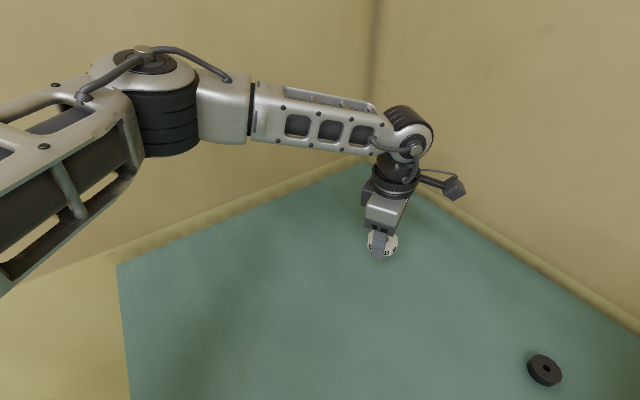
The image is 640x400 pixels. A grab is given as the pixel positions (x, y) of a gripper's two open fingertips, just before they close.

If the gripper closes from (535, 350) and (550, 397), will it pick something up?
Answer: Yes

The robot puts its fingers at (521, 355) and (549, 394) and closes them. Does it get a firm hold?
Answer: Yes

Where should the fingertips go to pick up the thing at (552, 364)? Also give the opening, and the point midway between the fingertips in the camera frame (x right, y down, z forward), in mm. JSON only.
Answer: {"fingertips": [[521, 352], [562, 394]], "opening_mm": 58, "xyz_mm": [307, 240, 382]}

